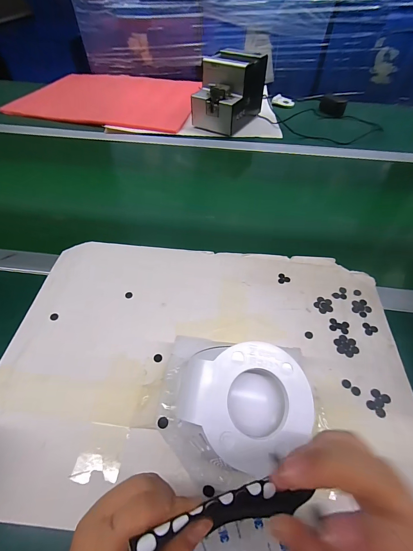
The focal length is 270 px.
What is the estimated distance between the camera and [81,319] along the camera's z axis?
377 millimetres

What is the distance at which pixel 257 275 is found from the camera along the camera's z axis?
423 millimetres

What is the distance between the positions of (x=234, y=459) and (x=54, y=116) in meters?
0.995

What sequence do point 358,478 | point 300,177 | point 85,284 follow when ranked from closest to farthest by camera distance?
point 358,478 → point 85,284 → point 300,177

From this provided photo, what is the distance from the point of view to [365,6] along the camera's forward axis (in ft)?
2.651

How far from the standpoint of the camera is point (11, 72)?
1677 millimetres

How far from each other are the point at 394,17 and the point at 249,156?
0.670 metres

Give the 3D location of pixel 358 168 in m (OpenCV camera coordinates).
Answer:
(0.664, -0.467, 1.197)

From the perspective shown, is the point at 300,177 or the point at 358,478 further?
the point at 300,177

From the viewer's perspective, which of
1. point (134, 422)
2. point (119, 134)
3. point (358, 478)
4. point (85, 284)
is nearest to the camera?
point (358, 478)

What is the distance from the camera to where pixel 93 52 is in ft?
3.176

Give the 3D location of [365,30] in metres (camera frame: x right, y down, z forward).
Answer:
(0.495, -0.762, 0.850)

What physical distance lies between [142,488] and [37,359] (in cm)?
23.2

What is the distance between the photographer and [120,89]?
0.932 meters

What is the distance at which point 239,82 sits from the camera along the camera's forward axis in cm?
67.5

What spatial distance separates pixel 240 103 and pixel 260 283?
524 mm

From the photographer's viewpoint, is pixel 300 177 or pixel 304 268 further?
pixel 300 177

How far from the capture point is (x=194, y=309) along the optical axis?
1.264 ft

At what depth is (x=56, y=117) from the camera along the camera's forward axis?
2.665ft

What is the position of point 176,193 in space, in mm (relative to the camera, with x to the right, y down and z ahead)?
(-157, -431, 1438)

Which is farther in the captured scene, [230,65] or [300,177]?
[300,177]

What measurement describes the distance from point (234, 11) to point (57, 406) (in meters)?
1.167

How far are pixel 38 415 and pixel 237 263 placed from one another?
0.319m
